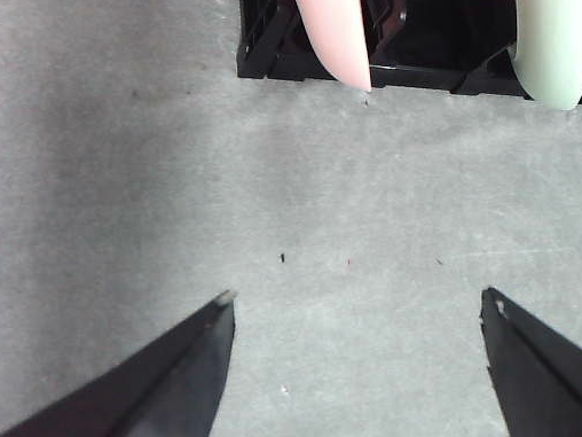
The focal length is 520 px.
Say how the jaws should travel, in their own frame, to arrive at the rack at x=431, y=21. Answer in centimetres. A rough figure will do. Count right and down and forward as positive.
(5, -5, 30)
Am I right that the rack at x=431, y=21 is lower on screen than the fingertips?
Nope.
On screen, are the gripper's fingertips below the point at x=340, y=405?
Nope.
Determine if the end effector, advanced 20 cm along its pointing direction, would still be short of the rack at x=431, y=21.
Yep.
